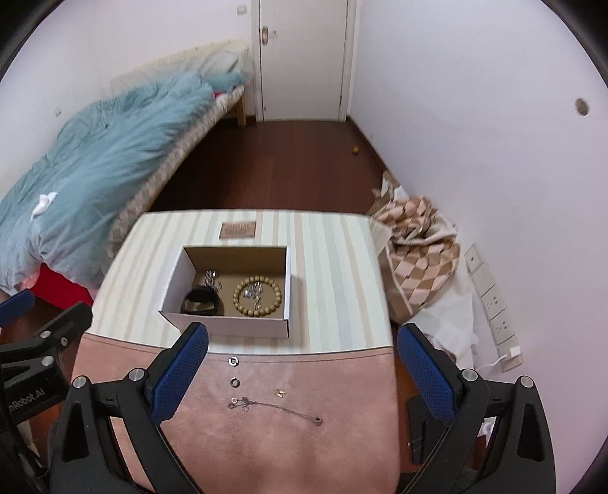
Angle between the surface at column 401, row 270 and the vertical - 75 degrees
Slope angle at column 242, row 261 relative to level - 86 degrees
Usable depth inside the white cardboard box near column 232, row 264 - 7.0cm
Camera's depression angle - 49 degrees
